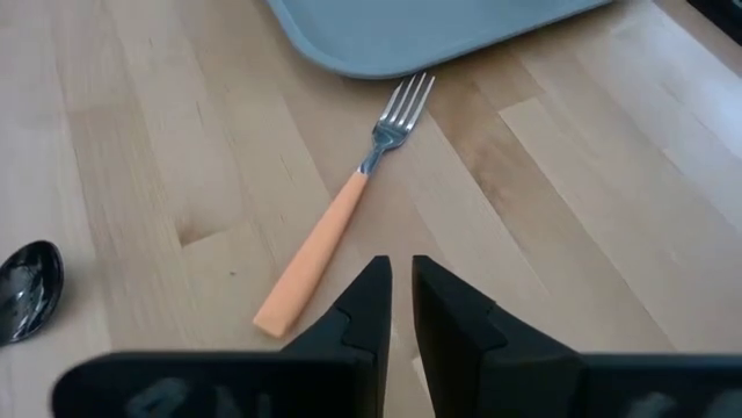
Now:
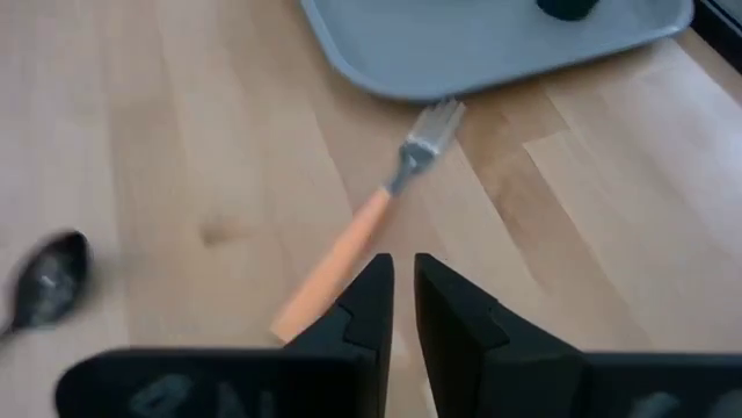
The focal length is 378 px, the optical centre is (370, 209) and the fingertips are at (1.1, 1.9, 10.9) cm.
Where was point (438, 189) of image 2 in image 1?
[414, 165]
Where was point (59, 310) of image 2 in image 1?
[34, 323]
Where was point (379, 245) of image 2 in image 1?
[360, 224]
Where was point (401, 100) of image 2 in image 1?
[374, 78]
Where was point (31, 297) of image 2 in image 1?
[3, 313]
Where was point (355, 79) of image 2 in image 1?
[322, 62]
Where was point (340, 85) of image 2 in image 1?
[308, 69]
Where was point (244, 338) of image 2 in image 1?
[230, 335]
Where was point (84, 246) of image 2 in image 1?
[54, 256]
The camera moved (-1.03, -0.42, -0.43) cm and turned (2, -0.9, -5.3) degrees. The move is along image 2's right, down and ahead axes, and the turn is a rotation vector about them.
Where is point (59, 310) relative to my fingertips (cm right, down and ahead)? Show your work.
Same point in image 1: (34, 323)
Lens distortion: small
Corrected for the turn = (34, 323) rotated by (-2, 0.9, 5.3) degrees = (32, 305)
Shift in x = 32 - 59 = -27 px
Pixels from centre = 32 - 370 = -338 px
Depth = (focal length · move right - pixels from centre · move ahead) / shift = (378 · (-1.03) - (-338) · (-0.43)) / (-27) = (-389.34 - 145.34) / (-27) = -534.68 / (-27) = 19.8 cm
Right of the camera ≈ -16.5 cm
Down from the camera ≈ 5.4 cm
From the fingertips = (right, down, depth) - fingertips = (-16.5, 5.4, 19.8) - (1.1, 1.9, 10.9) = (-17.6, 3.5, 8.9) cm
Between the fingers? no
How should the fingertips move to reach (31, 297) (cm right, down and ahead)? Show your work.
Same point in image 1: (3, 313)
Lens distortion: small
Corrected for the turn = (3, 313) rotated by (-2, 0.9, 5.3) degrees = (3, 292)
Shift in x = 3 - 31 = -28 px
Pixels from centre = 3 - 370 = -367 px
Depth = (focal length · move right - pixels from centre · move ahead) / shift = (378 · (-1.03) - (-367) · (-0.43)) / (-28) = (-389.34 - 157.81) / (-28) = -547.15 / (-28) = 19.5 cm
Right of the camera ≈ -17.7 cm
Down from the camera ≈ 4.6 cm
From the fingertips = (right, down, depth) - fingertips = (-17.7, 4.6, 19.5) - (1.1, 1.9, 10.9) = (-18.8, 2.7, 8.6) cm
Between the fingers? no
